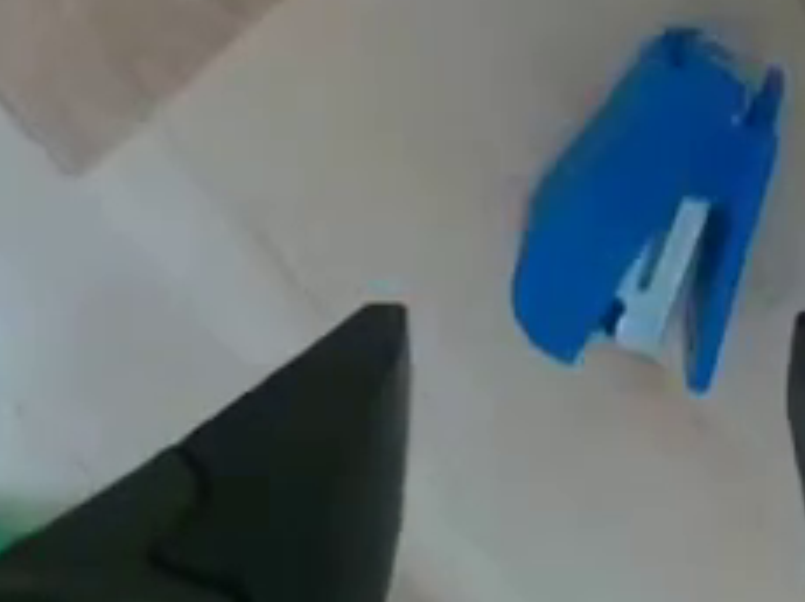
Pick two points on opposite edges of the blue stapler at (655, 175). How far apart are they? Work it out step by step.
True span ≈ 3.7 cm
Endpoints: (609, 338), (696, 31)
Span in pixels = √((696 - 609)² + (338 - 31)²) = 319 px
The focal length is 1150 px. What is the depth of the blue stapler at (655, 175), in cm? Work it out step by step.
Depth = focal length · true span / span in pixels = 1150 · 3.7 / 319 = 13.3 cm
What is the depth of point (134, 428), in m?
0.17
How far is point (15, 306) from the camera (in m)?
0.16
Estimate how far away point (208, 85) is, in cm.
14.5
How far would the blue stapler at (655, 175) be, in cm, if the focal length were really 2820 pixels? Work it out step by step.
Depth = focal length · true span / span in pixels = 2820 · 3.7 / 319 = 32.7 cm
